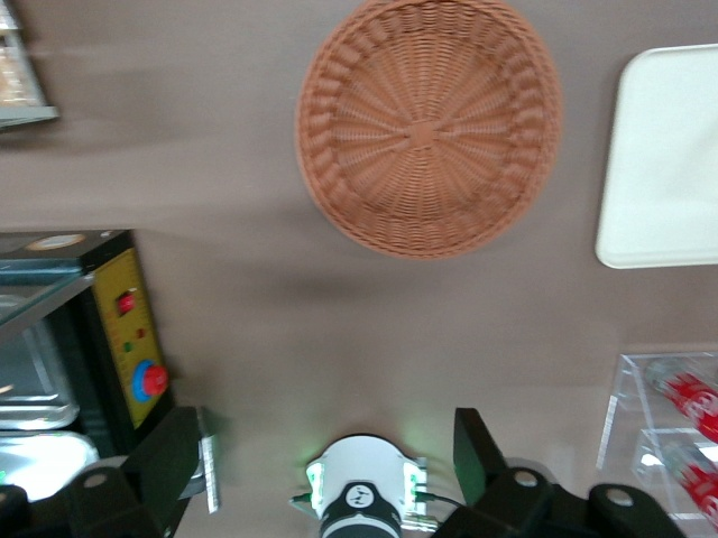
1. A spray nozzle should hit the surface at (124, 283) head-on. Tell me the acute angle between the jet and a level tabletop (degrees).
1 degree
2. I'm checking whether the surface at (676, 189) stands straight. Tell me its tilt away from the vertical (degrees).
90 degrees
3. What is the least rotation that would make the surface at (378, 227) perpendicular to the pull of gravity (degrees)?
58 degrees
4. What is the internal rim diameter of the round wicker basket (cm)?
27.6 cm
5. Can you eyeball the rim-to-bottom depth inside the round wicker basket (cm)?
4.4 cm
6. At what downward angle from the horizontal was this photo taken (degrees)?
68 degrees
